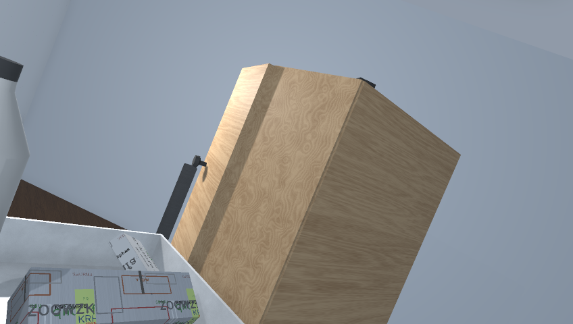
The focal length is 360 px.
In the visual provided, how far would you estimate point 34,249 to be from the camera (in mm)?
584

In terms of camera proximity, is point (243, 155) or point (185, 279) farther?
point (243, 155)

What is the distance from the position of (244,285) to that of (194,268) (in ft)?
0.459

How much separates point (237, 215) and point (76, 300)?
259mm

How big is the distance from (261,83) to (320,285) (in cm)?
35.7

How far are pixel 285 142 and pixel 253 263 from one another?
193 mm

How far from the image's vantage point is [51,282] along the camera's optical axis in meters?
0.412

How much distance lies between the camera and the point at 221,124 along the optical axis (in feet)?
2.619

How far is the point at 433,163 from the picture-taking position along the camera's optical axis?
2.287ft

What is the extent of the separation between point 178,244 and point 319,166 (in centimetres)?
40.7

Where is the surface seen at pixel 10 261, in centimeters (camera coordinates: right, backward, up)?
(-43.0, -56.6, -15.5)

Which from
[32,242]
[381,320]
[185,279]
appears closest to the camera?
[185,279]

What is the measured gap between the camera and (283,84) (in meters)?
0.615

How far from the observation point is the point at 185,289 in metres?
0.530

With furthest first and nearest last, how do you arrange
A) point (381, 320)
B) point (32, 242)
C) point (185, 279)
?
point (381, 320) > point (32, 242) > point (185, 279)

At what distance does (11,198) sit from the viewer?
34.1 cm

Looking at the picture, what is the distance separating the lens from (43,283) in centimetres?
40.5

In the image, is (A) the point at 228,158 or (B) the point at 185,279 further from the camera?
(A) the point at 228,158

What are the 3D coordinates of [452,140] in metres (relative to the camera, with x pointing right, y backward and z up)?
(1.226, -2.686, 0.157)

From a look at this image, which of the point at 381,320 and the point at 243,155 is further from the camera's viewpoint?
the point at 381,320

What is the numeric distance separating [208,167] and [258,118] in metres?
0.196

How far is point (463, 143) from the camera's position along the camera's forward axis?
2.676 metres

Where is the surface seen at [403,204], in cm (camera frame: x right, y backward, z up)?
(21.7, -67.1, -7.8)
